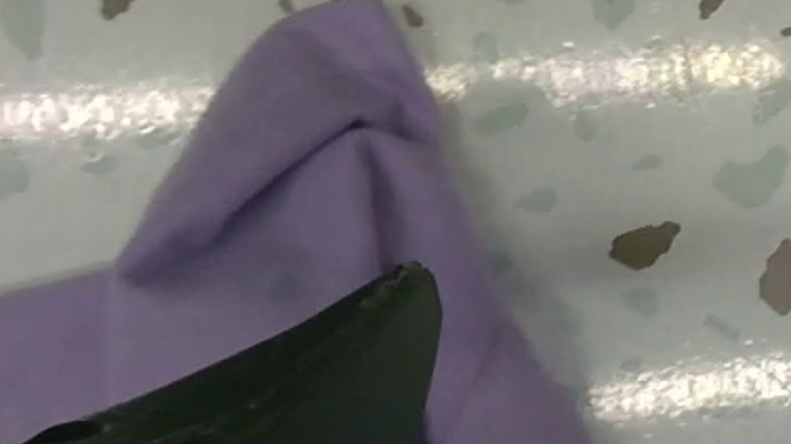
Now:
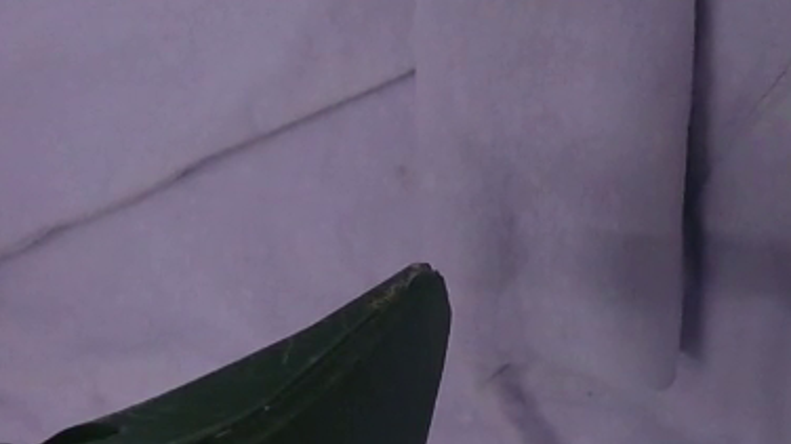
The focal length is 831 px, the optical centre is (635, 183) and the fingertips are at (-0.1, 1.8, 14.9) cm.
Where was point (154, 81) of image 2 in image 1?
out of view
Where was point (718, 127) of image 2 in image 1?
[436, 420]
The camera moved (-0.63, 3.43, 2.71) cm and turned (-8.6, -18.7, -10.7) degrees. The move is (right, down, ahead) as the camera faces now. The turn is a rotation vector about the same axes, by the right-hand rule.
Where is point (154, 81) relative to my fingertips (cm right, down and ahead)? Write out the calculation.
Same point in image 1: out of view, so can't triangulate
Depth ≈ 22.4 cm
Right of the camera = (x - centre x) * depth / focal length = (154 - 635) * 22.4 / 831 = -13.0 cm
Down from the camera = (y - centre y) * depth / focal length = (81 - 183) * 22.4 / 831 = -2.7 cm
Offset = (right, down, depth) - fingertips = (-13.0, -2.7, 22.4) - (-0.1, 1.8, 14.9) = (-12.9, -4.5, 7.5) cm
Between the fingers? no
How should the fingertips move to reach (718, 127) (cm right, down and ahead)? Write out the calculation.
Same point in image 1: (436, 420)
Lens distortion: small
With the camera's turn undone = (436, 420) rotated by (8.6, 18.7, 10.7) degrees = (685, 271)
Disparity in y = 271 - 127 = 144 px
Pixels from centre = 271 - 183 = 88 px
Depth = (focal length * move down - pixels from centre * move ahead) / disparity = (831 * 3.43 - 88 * 2.71) / 144 = (2850.33 - 238.48) / 144 = 2611.85 / 144 = 18.1 cm
Right of the camera = (x - centre x) * depth / focal length = (718 - 635) * 18.1 / 831 = 1.8 cm
Down from the camera = (y - centre y) * depth / focal length = (127 - 183) * 18.1 / 831 = -1.2 cm
Offset = (right, down, depth) - fingertips = (1.8, -1.2, 18.1) - (-0.1, 1.8, 14.9) = (1.9, -3.0, 3.2) cm
Between the fingers? no
